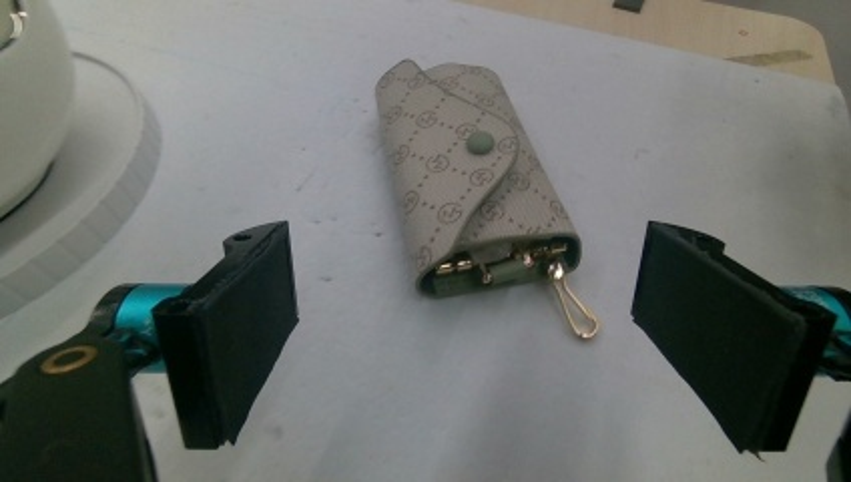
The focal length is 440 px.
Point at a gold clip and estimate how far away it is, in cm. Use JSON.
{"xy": [556, 272], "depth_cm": 16.1}
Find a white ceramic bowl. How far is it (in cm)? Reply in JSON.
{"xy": [37, 65], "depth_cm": 14.2}
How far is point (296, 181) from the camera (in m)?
0.195
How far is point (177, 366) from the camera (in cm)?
6.7
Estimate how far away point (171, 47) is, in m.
0.259
